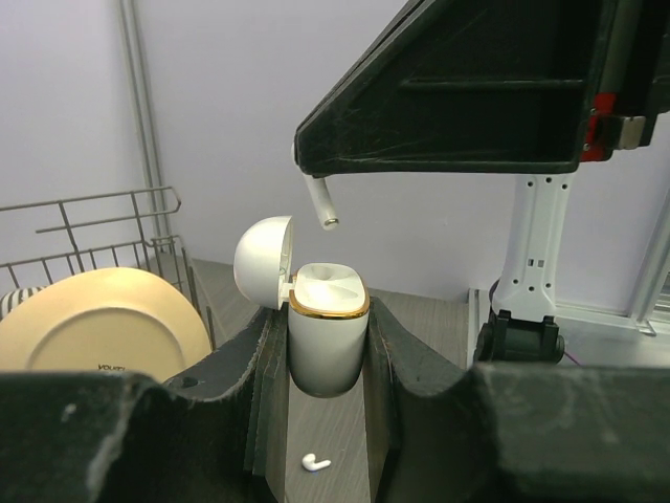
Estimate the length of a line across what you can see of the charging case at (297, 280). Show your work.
Actual size ≈ 5.2 cm
Opposite edges: (261, 220), (357, 379)
Size in the image = √((357 - 261)² + (379 - 220)²) = 186 px
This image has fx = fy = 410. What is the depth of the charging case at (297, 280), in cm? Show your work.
Distance from the camera = focal length · actual size / size in the image = 410 · 5.2 / 186 = 11.5 cm
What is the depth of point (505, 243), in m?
0.759
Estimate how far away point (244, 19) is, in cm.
74.7
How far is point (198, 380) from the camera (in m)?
0.072
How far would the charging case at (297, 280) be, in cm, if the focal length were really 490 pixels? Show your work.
Distance from the camera = focal length · actual size / size in the image = 490 · 5.2 / 186 = 13.7 cm
